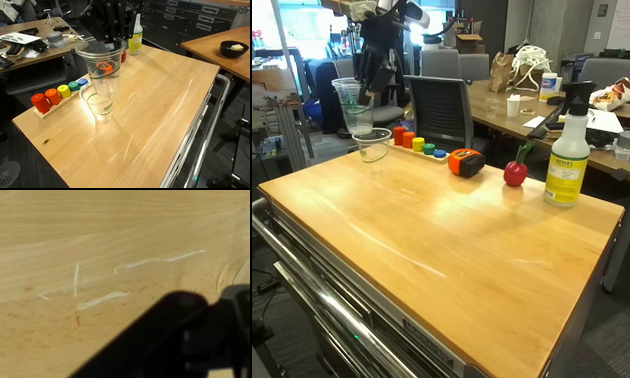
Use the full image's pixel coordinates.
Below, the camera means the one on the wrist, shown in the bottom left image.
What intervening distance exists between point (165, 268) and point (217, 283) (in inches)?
1.76

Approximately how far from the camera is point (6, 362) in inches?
13.83

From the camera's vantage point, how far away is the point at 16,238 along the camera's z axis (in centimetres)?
34.3

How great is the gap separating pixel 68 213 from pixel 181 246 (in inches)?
3.59

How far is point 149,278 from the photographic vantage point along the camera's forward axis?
338 mm

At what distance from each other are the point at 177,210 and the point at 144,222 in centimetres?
2.8

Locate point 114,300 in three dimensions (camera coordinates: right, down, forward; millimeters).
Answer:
(-8, 13, 341)

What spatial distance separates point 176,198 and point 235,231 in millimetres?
55

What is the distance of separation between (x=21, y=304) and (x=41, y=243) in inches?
1.94

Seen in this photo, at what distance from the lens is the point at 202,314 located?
116 mm

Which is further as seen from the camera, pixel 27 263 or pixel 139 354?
pixel 27 263

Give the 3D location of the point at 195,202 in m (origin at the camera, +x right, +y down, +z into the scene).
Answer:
(0.056, -0.066, 0.330)

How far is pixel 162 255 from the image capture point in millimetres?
336

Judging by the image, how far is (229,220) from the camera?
330 mm

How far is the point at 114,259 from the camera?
13.33 inches

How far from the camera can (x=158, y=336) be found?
0.106 meters

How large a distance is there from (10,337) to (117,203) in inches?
5.18

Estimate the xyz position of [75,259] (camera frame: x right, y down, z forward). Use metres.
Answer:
(-0.037, -0.020, 0.341)

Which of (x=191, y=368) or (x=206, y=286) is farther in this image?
(x=206, y=286)

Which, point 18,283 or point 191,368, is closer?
point 191,368

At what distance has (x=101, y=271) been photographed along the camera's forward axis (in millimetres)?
340
